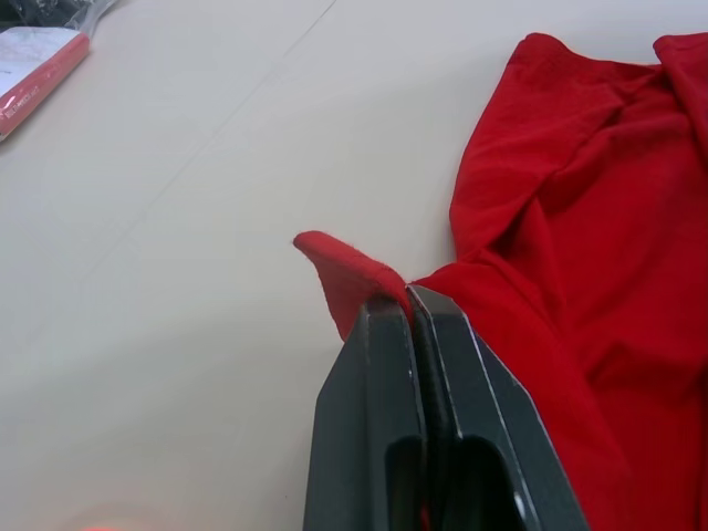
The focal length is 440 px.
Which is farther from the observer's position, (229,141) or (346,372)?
(229,141)

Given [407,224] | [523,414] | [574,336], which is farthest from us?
[407,224]

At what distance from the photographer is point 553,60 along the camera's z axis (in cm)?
26.7

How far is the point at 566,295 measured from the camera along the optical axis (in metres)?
0.173

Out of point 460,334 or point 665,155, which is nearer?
point 460,334

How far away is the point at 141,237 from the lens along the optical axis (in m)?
0.234

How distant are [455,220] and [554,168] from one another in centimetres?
5.8

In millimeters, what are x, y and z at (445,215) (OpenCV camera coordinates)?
(48, -26, 232)

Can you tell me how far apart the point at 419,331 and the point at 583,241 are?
149 millimetres

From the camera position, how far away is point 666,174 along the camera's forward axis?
0.212 m

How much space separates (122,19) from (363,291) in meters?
0.491

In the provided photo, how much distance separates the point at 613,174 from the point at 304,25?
327 mm

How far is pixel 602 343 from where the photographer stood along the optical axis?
156mm

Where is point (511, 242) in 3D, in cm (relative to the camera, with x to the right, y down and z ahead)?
(6.9, -1.0, 19.0)

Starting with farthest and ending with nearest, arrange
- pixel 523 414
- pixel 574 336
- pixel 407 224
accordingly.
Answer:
pixel 407 224 > pixel 574 336 > pixel 523 414

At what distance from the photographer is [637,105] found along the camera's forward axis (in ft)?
0.814

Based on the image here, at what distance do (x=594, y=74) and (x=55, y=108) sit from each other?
0.384m

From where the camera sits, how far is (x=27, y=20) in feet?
1.292

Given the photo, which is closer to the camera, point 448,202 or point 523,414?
point 523,414

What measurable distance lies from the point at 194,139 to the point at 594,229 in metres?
0.248

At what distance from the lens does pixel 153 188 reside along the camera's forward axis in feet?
0.857

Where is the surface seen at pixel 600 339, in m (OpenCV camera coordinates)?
(0.090, 0.027, 0.158)

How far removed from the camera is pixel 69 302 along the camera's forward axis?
20.6 cm
